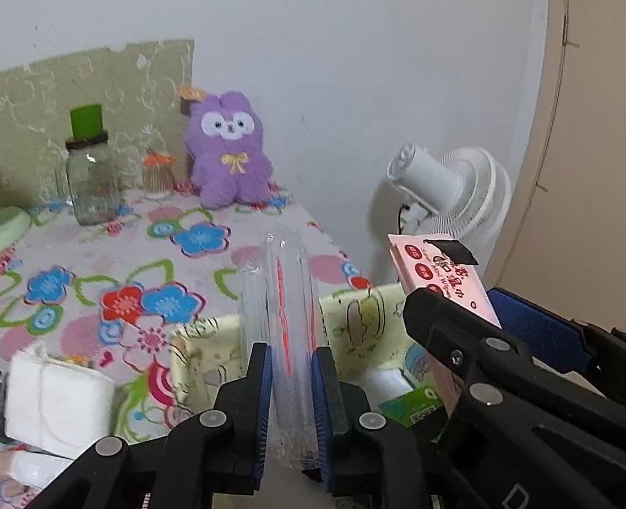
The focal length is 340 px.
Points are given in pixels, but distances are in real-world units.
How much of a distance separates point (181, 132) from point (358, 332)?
52.6cm

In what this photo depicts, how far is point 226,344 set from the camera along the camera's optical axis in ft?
0.628

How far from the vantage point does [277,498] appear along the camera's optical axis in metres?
0.176

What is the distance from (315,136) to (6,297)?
641 mm

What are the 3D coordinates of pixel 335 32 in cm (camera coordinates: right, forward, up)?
(5.3, 58.9, 45.6)

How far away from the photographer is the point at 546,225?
3.051ft

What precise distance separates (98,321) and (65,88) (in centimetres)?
44.9

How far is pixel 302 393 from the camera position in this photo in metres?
0.113

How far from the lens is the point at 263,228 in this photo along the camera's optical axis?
48.9 cm

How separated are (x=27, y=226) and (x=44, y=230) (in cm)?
4.6

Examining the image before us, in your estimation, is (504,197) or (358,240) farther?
(358,240)

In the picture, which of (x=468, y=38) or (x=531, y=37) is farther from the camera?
(x=531, y=37)

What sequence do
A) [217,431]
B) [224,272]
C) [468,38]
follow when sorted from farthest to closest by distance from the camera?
[468,38] → [224,272] → [217,431]

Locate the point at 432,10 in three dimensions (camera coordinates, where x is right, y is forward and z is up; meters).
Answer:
(0.302, 0.630, 0.593)

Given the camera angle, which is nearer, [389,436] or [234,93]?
[389,436]

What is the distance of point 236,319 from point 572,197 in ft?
3.579

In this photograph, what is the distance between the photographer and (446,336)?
93 millimetres

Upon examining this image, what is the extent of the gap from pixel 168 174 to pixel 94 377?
0.421m

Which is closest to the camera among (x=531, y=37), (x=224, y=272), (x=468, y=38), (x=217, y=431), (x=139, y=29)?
(x=217, y=431)

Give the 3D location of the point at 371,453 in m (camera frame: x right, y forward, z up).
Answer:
(0.015, 0.070, -0.046)

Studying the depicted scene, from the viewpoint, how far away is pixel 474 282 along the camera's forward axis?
0.431 feet

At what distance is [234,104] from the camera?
0.553 meters

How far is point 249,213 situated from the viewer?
0.527m
